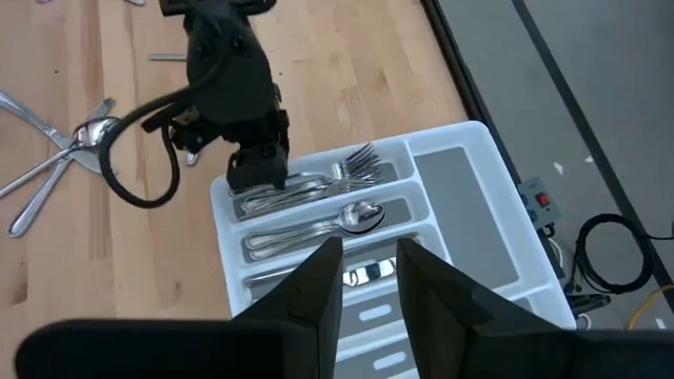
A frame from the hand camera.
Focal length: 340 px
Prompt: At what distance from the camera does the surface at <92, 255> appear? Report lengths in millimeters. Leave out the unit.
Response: 418

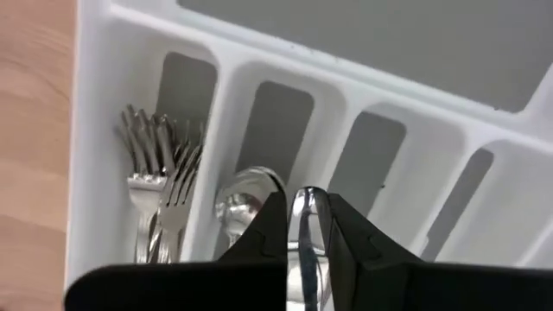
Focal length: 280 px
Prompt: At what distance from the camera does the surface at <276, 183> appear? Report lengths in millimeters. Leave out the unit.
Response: 153

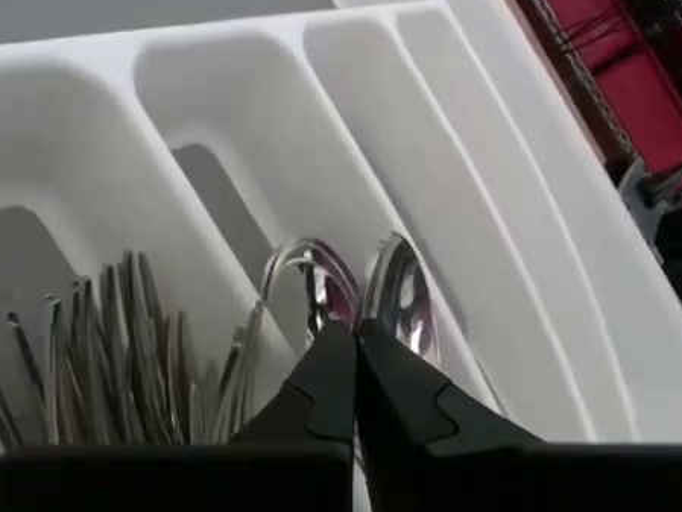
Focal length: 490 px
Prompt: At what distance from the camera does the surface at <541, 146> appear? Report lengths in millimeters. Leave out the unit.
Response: 275

